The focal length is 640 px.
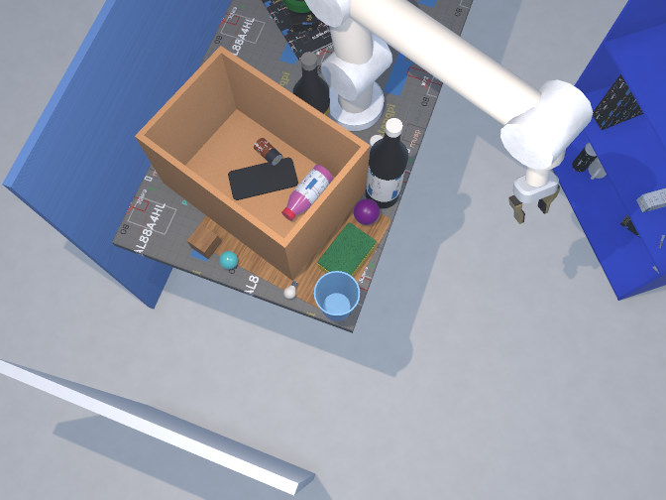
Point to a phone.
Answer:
(263, 179)

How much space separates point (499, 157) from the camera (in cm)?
235.7

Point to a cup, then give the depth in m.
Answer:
[336, 295], 1.350 m

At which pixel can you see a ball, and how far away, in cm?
(228, 260), 133.9 cm

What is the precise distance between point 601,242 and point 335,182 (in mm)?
1394

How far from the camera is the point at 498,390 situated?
2.09 m

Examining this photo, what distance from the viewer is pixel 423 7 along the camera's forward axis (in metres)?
1.59

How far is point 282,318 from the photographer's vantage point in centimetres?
216.7

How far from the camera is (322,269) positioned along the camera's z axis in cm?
135.8

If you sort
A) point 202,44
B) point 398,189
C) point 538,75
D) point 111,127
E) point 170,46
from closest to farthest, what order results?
point 398,189 < point 111,127 < point 170,46 < point 202,44 < point 538,75

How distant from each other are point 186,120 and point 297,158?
10.47 inches

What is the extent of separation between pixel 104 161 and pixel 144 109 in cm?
19.6

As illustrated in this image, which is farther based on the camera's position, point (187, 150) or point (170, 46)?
point (170, 46)

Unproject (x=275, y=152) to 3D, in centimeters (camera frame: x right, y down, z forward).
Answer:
(-12.9, -21.8, 141.4)

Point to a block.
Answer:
[204,241]

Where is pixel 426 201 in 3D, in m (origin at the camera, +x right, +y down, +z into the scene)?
(0.334, -0.172, 2.302)

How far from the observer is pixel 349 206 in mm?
1388

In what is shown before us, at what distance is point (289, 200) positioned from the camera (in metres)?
1.38

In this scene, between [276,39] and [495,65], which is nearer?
[495,65]

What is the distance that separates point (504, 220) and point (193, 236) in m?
1.30

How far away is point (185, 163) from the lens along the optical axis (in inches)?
56.85
